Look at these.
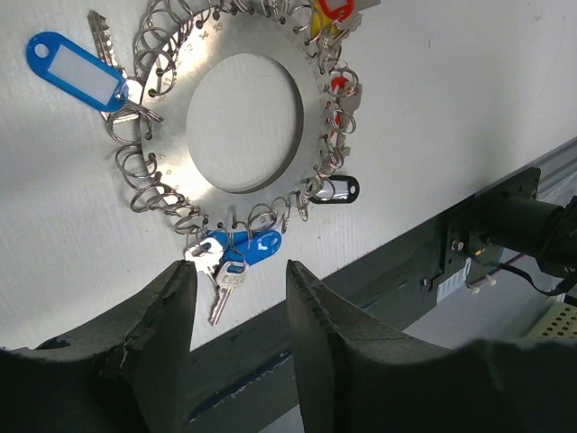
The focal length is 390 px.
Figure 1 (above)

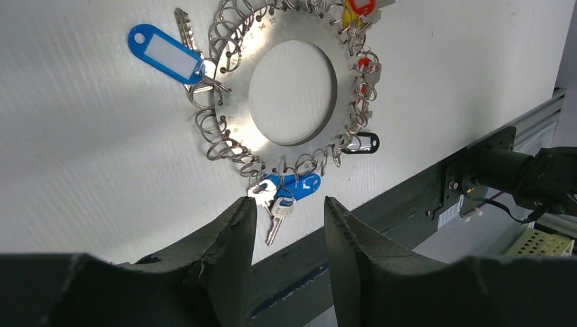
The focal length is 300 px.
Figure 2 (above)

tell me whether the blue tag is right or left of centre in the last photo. left
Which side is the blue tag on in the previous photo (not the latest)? left
